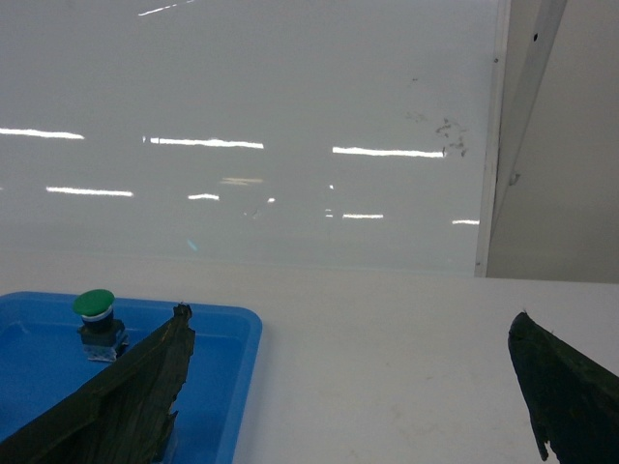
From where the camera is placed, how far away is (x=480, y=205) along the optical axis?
2.029 ft

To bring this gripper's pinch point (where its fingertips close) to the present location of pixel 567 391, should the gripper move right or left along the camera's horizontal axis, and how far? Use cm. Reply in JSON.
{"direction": "right", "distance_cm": 4.3}

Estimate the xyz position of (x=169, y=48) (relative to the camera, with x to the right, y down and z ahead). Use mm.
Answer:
(-213, -283, 565)

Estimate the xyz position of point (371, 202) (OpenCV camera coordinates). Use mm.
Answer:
(89, -60, 611)

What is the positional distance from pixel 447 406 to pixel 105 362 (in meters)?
0.364

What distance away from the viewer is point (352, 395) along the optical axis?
0.407m

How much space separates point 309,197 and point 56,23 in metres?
0.445

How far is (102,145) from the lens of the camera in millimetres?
592

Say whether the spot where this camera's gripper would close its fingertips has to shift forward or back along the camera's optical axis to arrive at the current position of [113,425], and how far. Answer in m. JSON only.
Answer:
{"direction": "back", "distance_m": 0.034}

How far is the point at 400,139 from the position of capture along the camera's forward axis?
0.600 m

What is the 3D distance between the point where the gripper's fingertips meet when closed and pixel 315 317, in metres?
0.413

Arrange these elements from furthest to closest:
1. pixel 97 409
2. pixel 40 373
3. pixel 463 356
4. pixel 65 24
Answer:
1. pixel 65 24
2. pixel 463 356
3. pixel 40 373
4. pixel 97 409

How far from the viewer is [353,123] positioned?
593mm

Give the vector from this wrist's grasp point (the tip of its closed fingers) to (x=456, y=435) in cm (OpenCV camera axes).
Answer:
(12.9, 16.8, 27.5)

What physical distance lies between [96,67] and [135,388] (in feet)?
2.105

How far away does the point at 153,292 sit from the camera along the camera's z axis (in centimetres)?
53.0

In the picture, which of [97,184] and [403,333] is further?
[97,184]

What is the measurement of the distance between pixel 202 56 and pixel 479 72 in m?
0.419

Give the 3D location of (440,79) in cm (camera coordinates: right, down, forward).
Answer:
(19.2, -24.8, 59.0)

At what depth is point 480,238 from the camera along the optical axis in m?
0.625

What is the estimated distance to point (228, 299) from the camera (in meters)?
0.526

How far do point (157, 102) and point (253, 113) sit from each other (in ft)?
0.479

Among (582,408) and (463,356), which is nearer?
(582,408)

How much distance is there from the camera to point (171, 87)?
0.576 meters

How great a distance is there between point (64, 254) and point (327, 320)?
1.406ft

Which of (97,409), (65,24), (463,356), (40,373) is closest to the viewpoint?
(97,409)

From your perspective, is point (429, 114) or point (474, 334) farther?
point (429, 114)
